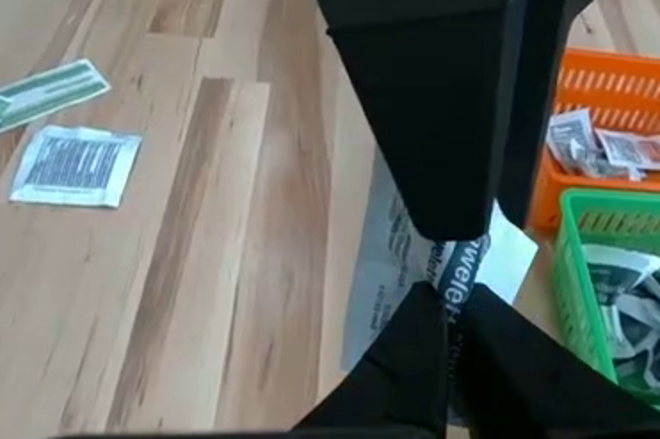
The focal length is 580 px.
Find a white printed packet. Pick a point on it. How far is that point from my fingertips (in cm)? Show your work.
Where the fingertips would meet: pixel (458, 303), depth ≈ 10.9 cm
White printed packet: pixel (77, 162), depth ≈ 31.2 cm
Ahead = object depth - fingertip depth = 31.2 - 10.9 = 20.3 cm
Right of the fingertips ≈ -18.9 cm
Down from the fingertips ≈ -4.2 cm
Straight-line distance = √(ahead² + right² + down²) = √(20.3² + (-18.9)² + (-4.2)²) = 28.1 cm
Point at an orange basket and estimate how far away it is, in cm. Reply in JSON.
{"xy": [646, 96], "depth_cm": 38.2}
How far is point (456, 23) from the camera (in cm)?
8.4
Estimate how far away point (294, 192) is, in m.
0.330
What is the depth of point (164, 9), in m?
0.408
